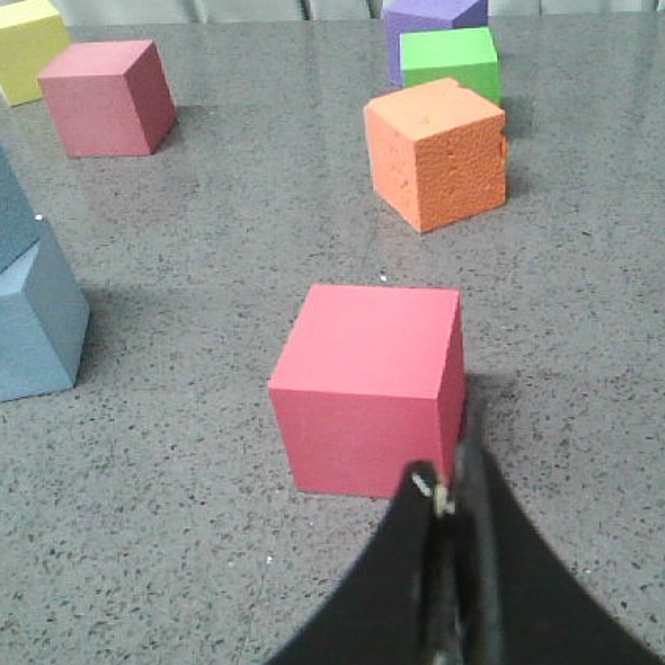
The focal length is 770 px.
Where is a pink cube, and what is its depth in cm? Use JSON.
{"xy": [367, 386], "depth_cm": 27.2}
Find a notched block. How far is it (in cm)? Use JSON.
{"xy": [433, 135], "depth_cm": 41.5}
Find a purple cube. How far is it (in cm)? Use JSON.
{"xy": [433, 7], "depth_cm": 57.4}
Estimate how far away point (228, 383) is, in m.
0.364
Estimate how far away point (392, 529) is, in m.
0.091
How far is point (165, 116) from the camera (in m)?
0.570
